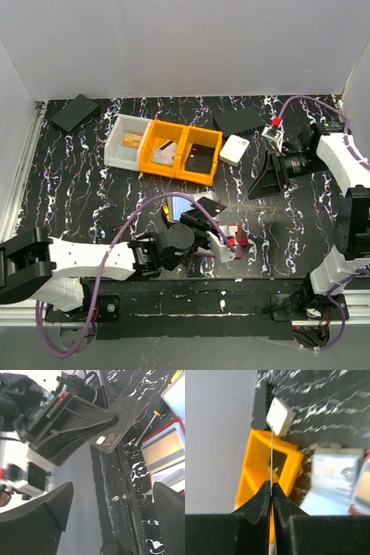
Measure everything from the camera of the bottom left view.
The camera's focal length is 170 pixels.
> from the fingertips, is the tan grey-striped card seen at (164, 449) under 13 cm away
no
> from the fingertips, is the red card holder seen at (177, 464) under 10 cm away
no
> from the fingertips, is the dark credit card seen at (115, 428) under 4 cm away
no
